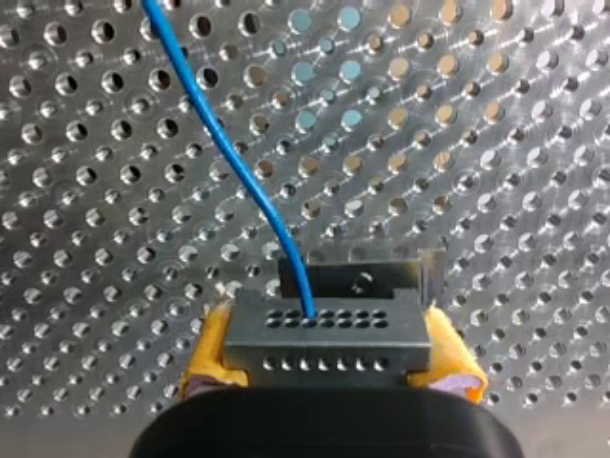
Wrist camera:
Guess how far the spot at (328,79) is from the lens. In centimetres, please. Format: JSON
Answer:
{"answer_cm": 24.3}
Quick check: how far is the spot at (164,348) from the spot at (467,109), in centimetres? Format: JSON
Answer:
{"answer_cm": 18.9}
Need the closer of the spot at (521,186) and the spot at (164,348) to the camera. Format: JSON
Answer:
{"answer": "spot at (521,186)"}
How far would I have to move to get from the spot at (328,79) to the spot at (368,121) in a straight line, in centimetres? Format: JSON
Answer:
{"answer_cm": 2.5}
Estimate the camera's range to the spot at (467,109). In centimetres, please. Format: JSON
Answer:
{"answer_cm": 24.5}
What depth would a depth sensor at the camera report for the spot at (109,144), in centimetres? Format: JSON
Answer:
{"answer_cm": 25.9}
